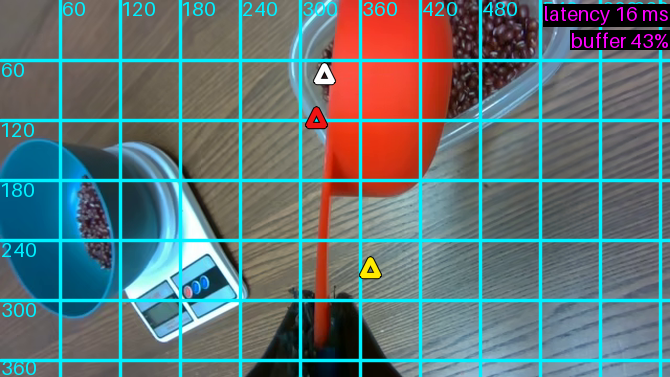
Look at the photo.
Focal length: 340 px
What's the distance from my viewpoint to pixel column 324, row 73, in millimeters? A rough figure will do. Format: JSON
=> {"value_mm": 245}
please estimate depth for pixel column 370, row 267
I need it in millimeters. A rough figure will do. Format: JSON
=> {"value_mm": 307}
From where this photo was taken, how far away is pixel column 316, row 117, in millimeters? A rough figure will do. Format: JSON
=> {"value_mm": 229}
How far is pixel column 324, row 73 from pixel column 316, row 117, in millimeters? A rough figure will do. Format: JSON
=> {"value_mm": 39}
